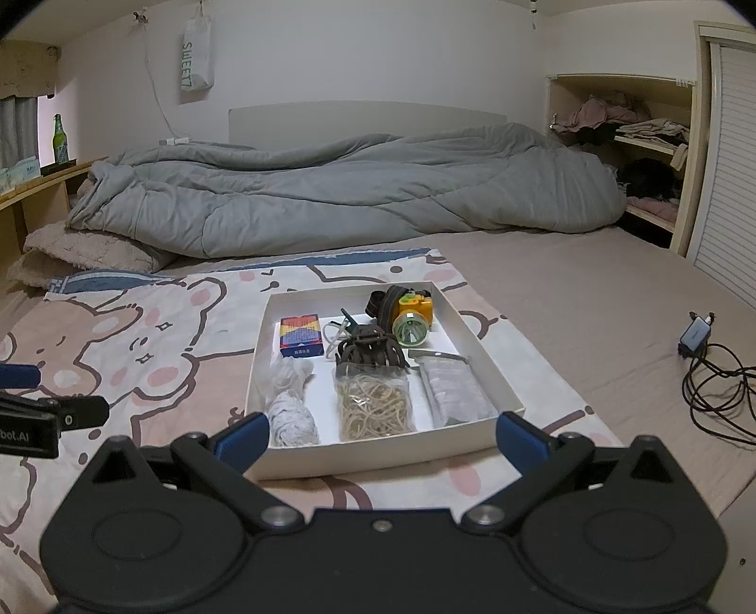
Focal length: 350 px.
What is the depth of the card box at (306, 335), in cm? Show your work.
True size ≈ 6.0 cm
Endpoints: (279, 339), (321, 334)
Apparent size = √((321 − 279)² + (339 − 334)²) = 42 px
Distance from the camera = focal length × true size ÷ apparent size = 350 × 6.0 ÷ 42 = 50.0 cm
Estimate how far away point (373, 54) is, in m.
1.069
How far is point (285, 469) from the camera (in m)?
0.294
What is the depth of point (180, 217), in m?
0.743
